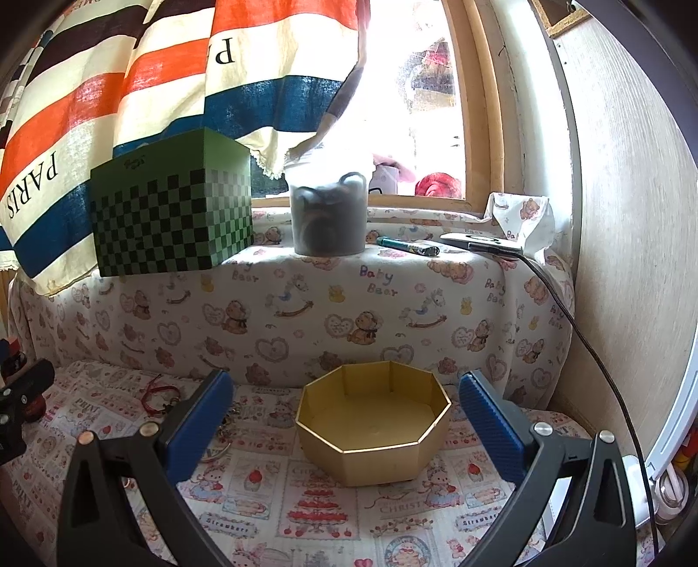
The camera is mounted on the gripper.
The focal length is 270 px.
Need depth of the empty gold box at (x=373, y=441) from the camera.
0.201 m, roughly.
Could you check if the spot at pixel (x=237, y=115) is closer to the camera than 0.1 m? (yes/no)
No.
What's the depth of the spot at pixel (x=463, y=499) in this frame?
I'd say 0.136 m.
What's farther from the viewpoint: the spot at pixel (x=433, y=113) or the spot at pixel (x=159, y=121)?
The spot at pixel (x=433, y=113), it's more distant.
What distance separates the spot at pixel (x=443, y=73) from the camera?
Estimated at 0.359 m.
